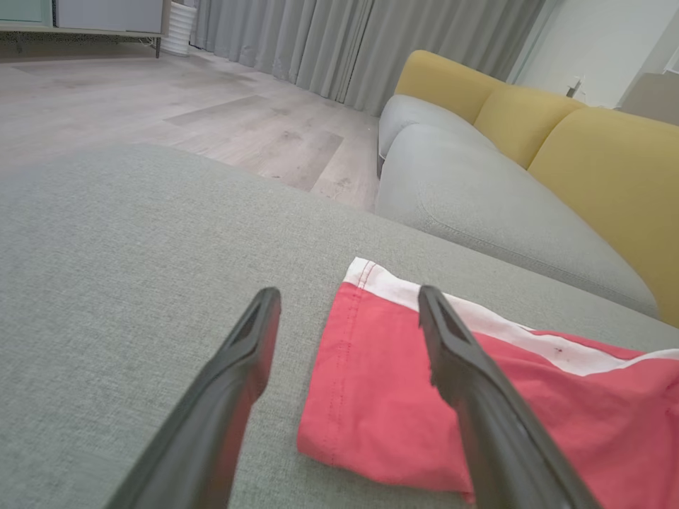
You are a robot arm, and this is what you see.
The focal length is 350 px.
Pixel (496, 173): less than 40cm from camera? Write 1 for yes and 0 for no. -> 0
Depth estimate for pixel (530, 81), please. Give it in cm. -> 263.3cm.
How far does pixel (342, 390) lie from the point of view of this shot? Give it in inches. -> 7.1in.
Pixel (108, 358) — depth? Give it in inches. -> 6.9in.
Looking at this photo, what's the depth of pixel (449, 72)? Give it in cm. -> 253.6cm.
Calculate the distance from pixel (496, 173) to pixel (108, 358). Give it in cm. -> 101.0cm.
